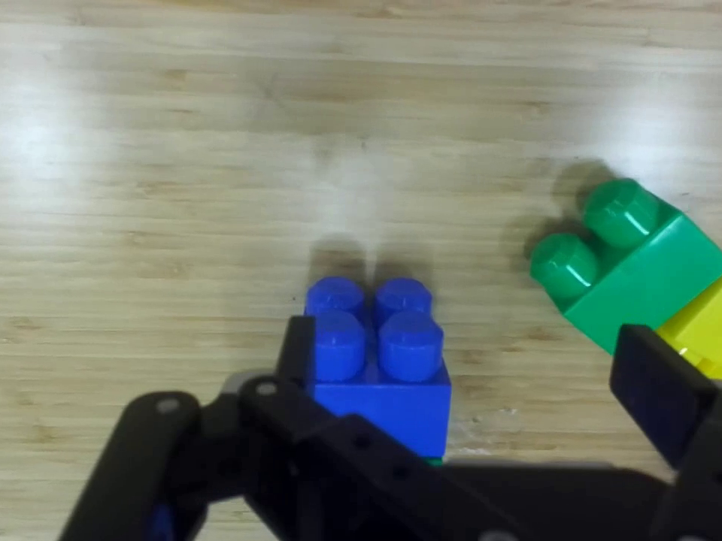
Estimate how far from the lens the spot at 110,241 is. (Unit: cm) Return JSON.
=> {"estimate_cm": 25.8}
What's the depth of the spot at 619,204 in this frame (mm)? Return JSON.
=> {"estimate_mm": 225}
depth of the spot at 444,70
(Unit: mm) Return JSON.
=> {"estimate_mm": 227}
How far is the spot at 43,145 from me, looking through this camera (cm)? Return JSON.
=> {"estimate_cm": 23.8}
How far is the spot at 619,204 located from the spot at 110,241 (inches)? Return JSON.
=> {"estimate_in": 8.9}
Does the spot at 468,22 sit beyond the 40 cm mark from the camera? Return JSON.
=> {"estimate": false}
